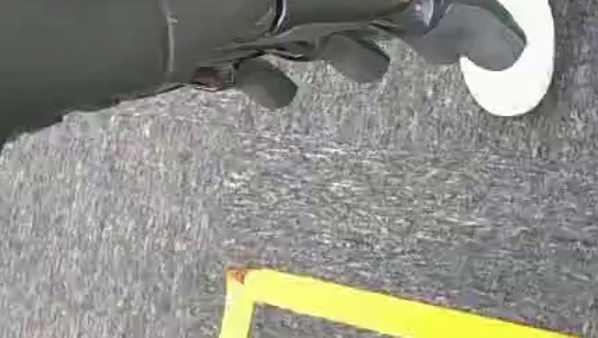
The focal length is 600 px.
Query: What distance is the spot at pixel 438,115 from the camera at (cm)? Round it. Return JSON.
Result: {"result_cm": 68}
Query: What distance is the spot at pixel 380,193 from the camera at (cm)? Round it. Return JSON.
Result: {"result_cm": 71}
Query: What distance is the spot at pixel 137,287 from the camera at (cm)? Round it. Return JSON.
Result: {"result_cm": 89}
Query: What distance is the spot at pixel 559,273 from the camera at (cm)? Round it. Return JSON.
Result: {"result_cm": 58}
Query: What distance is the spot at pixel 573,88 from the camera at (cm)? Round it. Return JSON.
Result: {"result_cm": 61}
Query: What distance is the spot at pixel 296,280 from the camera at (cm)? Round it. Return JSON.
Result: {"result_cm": 75}
